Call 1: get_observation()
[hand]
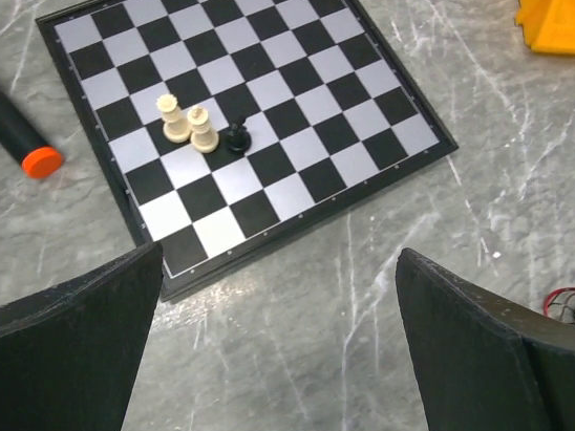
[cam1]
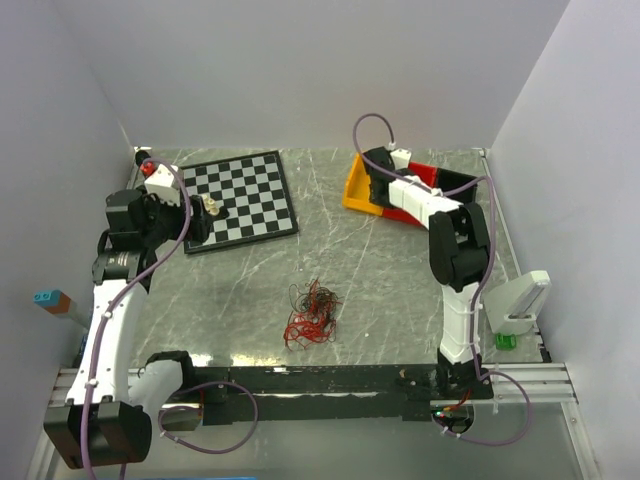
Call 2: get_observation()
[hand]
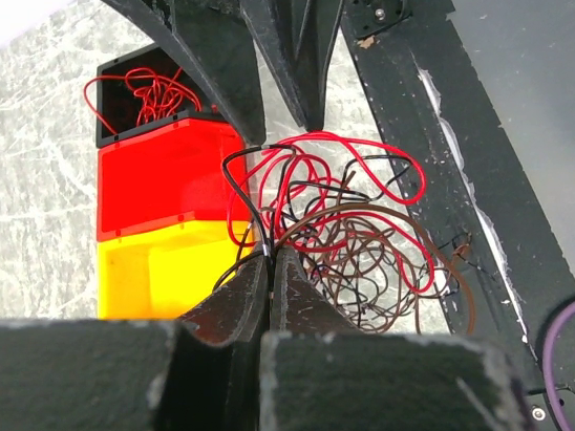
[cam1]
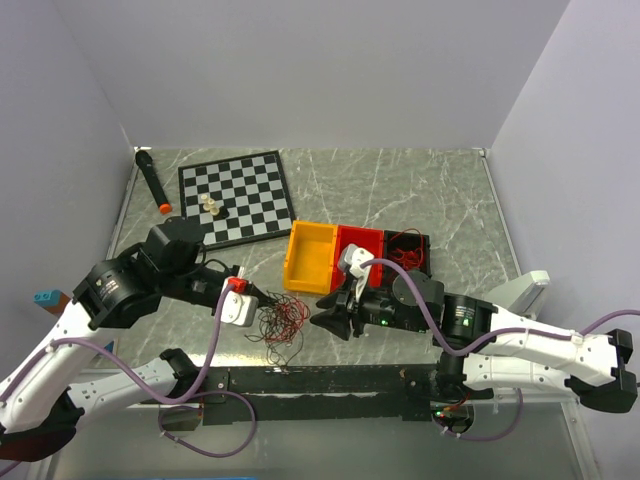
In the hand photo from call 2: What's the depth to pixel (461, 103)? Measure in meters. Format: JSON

{"result_m": 0.430}

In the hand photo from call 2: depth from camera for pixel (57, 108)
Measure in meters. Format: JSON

{"result_m": 0.686}

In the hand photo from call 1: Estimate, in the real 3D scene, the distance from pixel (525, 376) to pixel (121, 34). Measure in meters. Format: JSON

{"result_m": 0.456}

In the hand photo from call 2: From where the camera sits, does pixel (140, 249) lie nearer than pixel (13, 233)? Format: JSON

{"result": true}

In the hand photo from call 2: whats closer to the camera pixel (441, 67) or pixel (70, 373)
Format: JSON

{"result": "pixel (70, 373)"}

